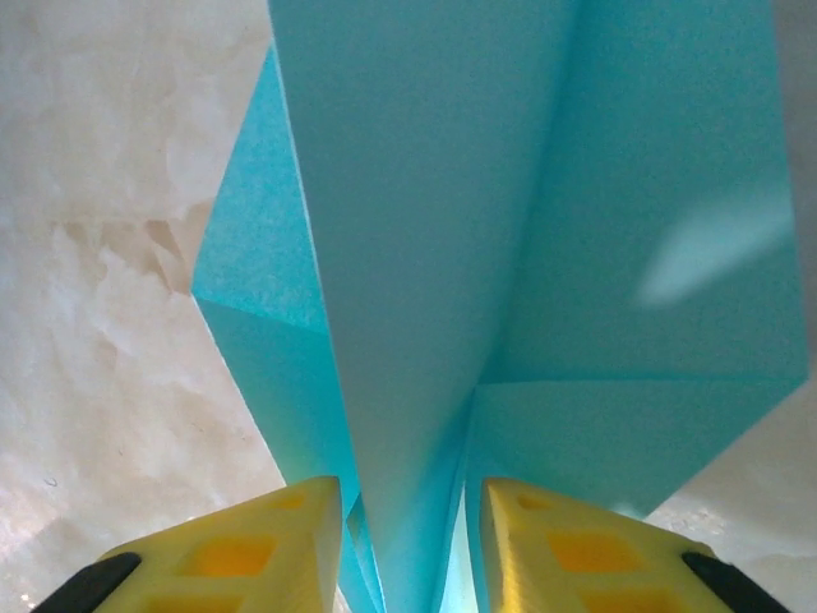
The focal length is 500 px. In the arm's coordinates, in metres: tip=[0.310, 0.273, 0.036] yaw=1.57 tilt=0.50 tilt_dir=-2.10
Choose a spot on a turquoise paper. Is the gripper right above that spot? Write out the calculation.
Turquoise paper: at (531, 194)
Going straight down, the gripper lands at: (412, 501)
Error right in the picture: about 0.015 m
Error up in the picture: about 0.055 m
Picture right, in the arm's axes = (cos(yaw), sin(yaw)) = (cos(1.57), sin(1.57)) = (0.001, 1.000)
Picture up, in the arm's axes = (-sin(yaw), cos(yaw)) = (-1.000, 0.001)
Move = error right * picture right + error up * picture up = 0.015 * (0.001, 1.000) + 0.055 * (-1.000, 0.001) = (-0.055, 0.015) m
Goal = tip + move = (0.310, 0.273) + (-0.055, 0.015) = (0.255, 0.288) m
Length of the move = sqrt((-0.055)^2 + 0.015^2) = 0.057 m
Lined up (within 0.02 m)? 0.057 >= 0.02, so no
